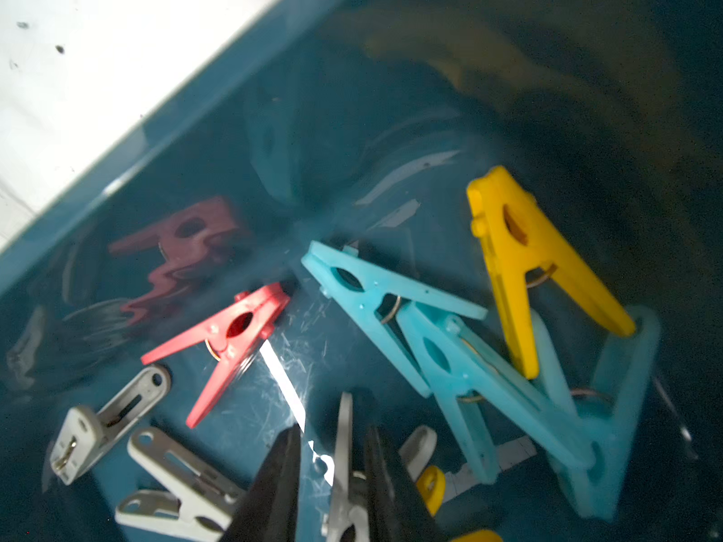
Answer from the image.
Question: Distance from camera: which is greater, pixel [584, 247] or pixel [293, 153]?
A. pixel [584, 247] B. pixel [293, 153]
Answer: A. pixel [584, 247]

Question: what depth is pixel [479, 213] at
A. 0.061 m B. 0.042 m C. 0.125 m D. 0.087 m
Answer: D. 0.087 m

Question: Between pixel [555, 409] and pixel [101, 402], which is further from where the shot was taken?
A. pixel [555, 409] B. pixel [101, 402]
Answer: B. pixel [101, 402]

Question: how far away is pixel [660, 315] from pixel [101, 402]
A. 0.090 m B. 0.860 m C. 0.405 m D. 0.190 m
Answer: D. 0.190 m

Question: So how far is pixel [479, 213] from pixel [555, 409]?
A. 0.053 m B. 0.011 m C. 0.005 m D. 0.025 m
Answer: A. 0.053 m

Question: i need the depth for pixel [569, 463]
A. 0.143 m B. 0.083 m C. 0.246 m
Answer: B. 0.083 m

Question: distance from camera to pixel [660, 315]?
A. 0.095 m B. 0.055 m
Answer: A. 0.095 m

